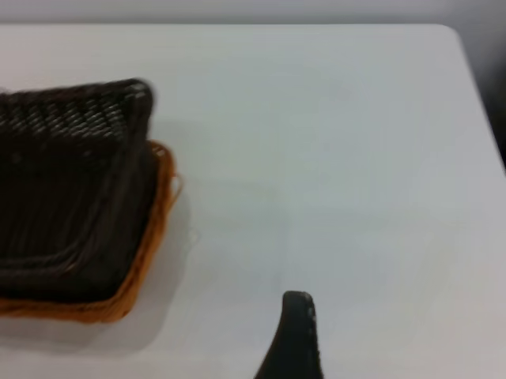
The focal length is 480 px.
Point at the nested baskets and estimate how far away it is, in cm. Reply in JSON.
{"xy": [80, 198], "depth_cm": 53.1}
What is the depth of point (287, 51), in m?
0.676
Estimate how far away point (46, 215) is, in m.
0.524
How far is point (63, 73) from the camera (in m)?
0.665
